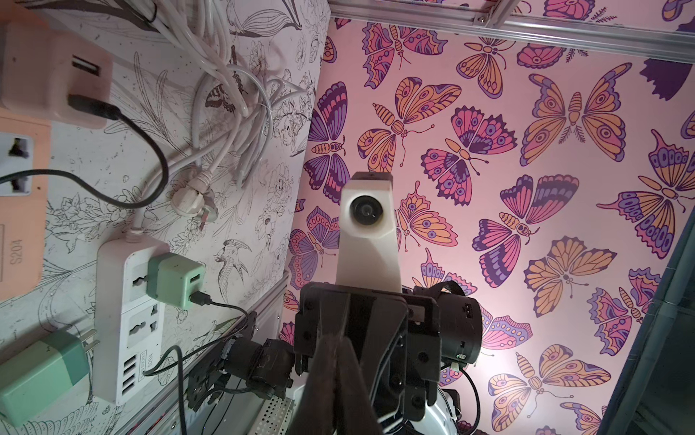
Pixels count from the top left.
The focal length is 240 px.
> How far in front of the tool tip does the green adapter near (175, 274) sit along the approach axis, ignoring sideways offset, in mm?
123 mm.
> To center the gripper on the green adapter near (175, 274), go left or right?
Left.
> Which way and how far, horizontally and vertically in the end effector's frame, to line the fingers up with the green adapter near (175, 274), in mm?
Left 155 mm / down 68 mm.
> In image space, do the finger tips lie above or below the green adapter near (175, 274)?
Below.
